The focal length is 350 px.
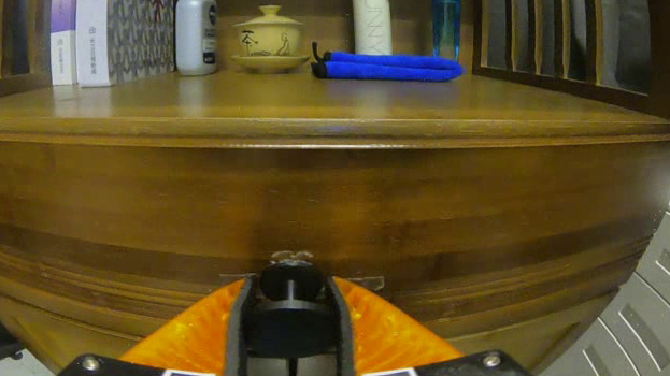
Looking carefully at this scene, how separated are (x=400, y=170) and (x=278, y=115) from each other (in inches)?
2.16

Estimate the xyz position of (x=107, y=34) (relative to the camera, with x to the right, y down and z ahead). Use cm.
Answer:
(-18.4, -13.8, 21.6)

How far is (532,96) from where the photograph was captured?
237 mm

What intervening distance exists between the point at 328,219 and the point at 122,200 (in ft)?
0.295

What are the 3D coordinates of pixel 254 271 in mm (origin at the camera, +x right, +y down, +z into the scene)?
(-35, 44, 154)

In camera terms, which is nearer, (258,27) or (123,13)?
(123,13)

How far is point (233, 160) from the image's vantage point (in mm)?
131

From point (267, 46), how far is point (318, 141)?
0.239 metres

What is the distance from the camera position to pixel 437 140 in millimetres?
136

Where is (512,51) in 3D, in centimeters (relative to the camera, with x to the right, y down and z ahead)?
(22.0, -17.6, 35.5)

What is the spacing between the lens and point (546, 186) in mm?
150

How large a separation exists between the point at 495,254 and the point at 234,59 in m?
0.315

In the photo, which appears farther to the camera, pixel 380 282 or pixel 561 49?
pixel 561 49

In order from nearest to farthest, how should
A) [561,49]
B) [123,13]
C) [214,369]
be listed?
[214,369], [123,13], [561,49]

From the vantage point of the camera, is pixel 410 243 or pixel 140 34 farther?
pixel 140 34

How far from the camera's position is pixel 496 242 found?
0.527ft

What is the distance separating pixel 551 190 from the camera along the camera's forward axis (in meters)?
0.152

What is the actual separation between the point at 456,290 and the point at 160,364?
144mm

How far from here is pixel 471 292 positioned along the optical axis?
0.570 ft

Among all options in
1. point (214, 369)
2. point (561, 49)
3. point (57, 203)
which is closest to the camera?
point (214, 369)

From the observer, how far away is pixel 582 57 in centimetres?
24.9

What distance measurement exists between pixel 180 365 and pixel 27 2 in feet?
1.196

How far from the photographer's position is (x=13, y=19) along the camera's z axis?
0.579 ft
